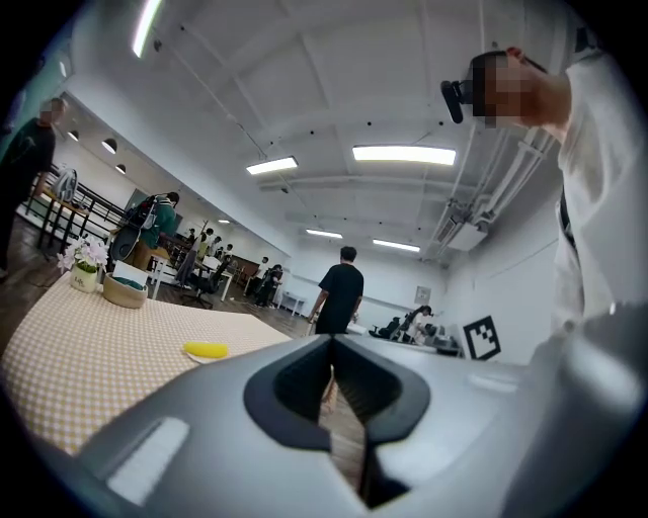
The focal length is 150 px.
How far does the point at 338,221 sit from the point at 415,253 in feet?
8.968

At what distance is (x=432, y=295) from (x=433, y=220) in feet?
8.374

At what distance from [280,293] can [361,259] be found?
329.6 cm

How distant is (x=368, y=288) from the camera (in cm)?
493.6

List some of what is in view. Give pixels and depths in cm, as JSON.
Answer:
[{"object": "corn cob", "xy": [207, 351], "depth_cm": 40.5}]

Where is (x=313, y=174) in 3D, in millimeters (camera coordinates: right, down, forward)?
(-337, -2014, 3386)

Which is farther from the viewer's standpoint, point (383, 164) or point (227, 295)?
point (227, 295)

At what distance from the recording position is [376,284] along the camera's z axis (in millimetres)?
4899

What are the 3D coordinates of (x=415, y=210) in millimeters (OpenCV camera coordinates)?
(2043, -1097, 3168)

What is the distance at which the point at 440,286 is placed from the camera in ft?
14.077

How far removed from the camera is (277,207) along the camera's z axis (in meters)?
5.114

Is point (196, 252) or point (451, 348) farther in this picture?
point (196, 252)

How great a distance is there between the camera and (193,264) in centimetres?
255.0

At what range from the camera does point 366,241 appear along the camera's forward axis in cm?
515.8

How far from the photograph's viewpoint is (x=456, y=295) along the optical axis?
10.795ft

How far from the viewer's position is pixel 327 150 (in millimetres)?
2634

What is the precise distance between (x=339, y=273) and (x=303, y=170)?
9.447ft

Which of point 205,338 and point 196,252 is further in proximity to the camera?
point 196,252
